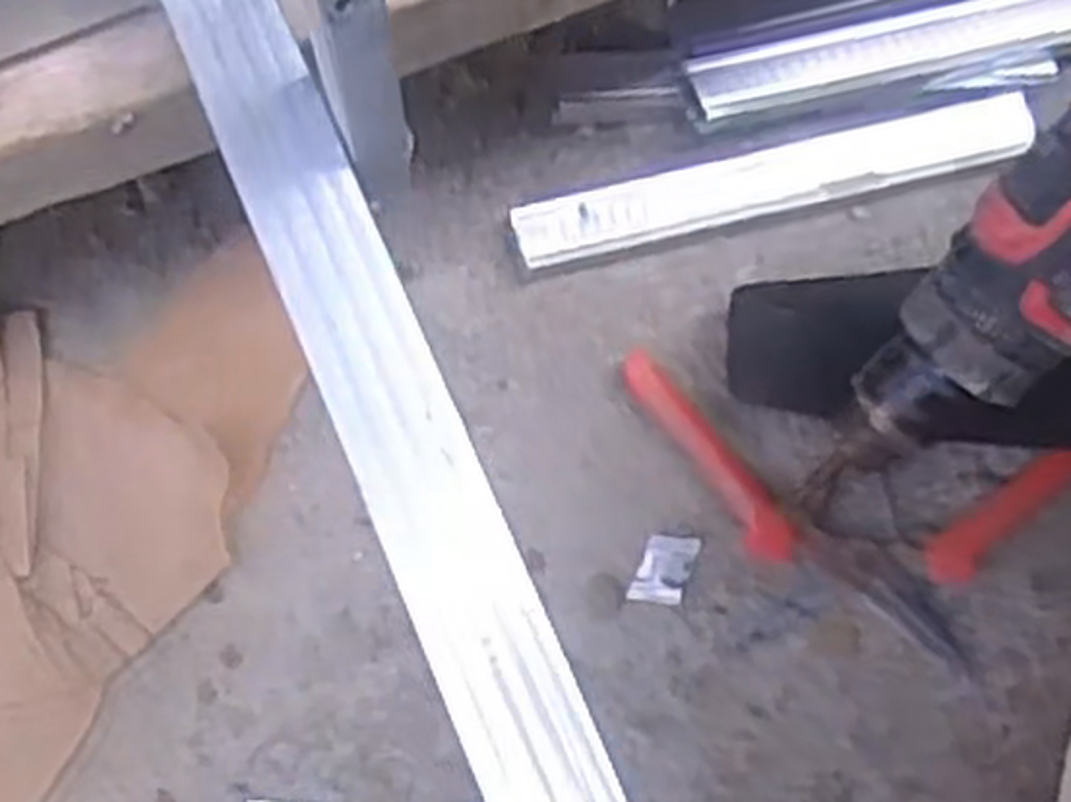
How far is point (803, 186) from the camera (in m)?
0.564
